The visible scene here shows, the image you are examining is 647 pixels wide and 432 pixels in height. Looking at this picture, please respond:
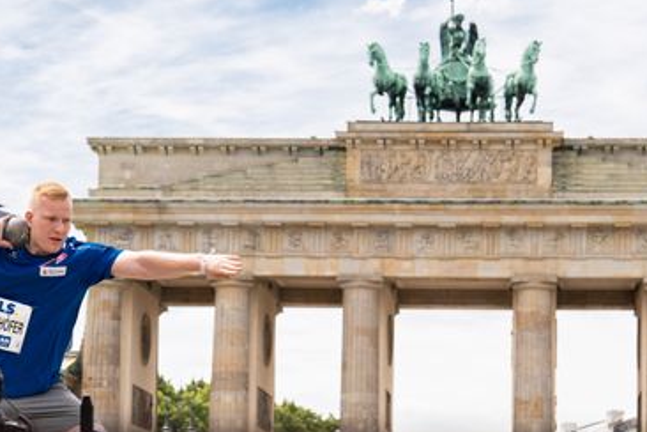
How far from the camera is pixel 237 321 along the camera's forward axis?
6506cm

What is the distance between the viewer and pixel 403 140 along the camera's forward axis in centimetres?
6642

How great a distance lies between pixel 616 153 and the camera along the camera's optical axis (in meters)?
65.8

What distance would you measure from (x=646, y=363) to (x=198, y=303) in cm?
1895

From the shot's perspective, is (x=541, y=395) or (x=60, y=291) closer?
(x=60, y=291)

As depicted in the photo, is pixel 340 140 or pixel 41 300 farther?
pixel 340 140

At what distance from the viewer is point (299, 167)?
6684 cm

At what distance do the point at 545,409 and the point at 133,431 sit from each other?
639 inches

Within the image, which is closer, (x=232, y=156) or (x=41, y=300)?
(x=41, y=300)

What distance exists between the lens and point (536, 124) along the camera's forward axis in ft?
216

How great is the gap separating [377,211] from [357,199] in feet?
2.92

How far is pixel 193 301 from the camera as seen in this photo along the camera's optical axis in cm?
7109

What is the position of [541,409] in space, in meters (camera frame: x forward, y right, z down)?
(63.55, 8.26, 7.32)

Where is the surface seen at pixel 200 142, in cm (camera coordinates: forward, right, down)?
(6737, -487, -291)

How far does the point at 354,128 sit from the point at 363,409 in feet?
36.3

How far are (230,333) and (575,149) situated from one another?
15.3 meters

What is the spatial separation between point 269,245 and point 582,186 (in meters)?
12.4

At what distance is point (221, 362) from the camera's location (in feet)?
213

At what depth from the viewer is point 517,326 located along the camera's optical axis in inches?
2537

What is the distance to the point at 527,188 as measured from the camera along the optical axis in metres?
65.3

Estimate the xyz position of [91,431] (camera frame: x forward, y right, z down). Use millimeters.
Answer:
(9965, -1368, 1265)
